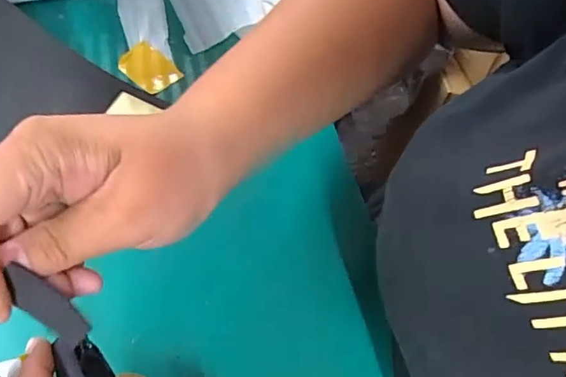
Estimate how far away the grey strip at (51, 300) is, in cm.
19.0
